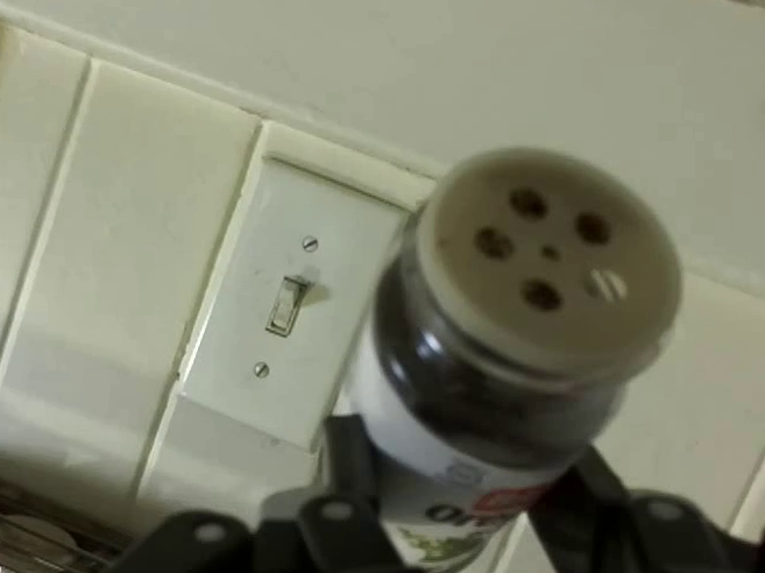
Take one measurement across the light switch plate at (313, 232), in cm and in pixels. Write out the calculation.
Real span: about 12.1 cm
Edge pixels: (243, 421), (349, 152)
Apparent span = sqrt((349 - 243)^2 + (421 - 152)^2) = 289 px
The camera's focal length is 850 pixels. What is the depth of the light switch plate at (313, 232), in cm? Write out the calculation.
Distance = focal length * real span / apparent span = 850 * 12.1 / 289 = 35.6 cm
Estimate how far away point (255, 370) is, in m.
0.363
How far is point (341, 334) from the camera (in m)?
0.356
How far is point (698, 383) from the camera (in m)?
0.342
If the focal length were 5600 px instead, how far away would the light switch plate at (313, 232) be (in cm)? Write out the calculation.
Distance = focal length * real span / apparent span = 5600 * 12.1 / 289 = 234.5 cm
